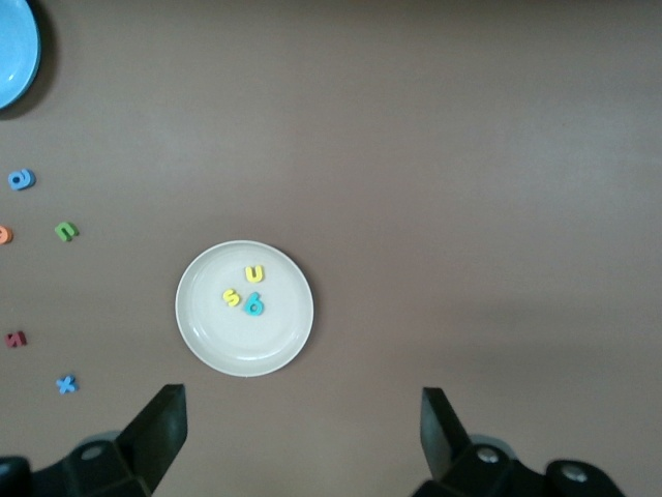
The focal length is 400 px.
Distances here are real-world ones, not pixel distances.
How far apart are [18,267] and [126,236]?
0.580ft

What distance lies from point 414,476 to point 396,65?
0.612 meters

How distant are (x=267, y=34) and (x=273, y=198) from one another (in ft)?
0.734

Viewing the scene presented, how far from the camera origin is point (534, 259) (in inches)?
22.59

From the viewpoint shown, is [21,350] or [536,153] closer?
[536,153]

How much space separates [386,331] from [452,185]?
0.231 m

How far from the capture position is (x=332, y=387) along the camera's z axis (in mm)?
606

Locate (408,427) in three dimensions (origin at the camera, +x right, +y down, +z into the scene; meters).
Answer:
(0.114, 0.271, 0.610)

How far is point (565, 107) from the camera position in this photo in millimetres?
547

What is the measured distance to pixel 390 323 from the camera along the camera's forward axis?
59.1 cm

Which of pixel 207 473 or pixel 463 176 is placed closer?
pixel 463 176

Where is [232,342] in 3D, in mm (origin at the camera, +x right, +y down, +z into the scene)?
(-152, 138, 598)

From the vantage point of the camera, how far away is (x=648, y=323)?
0.580 metres

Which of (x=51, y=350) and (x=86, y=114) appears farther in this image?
(x=51, y=350)

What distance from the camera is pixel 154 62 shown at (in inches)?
21.88

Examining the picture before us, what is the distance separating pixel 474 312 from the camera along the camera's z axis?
585mm

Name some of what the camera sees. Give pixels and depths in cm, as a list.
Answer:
- beige plate [222,335]: 59.7 cm

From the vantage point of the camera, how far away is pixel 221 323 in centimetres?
59.5
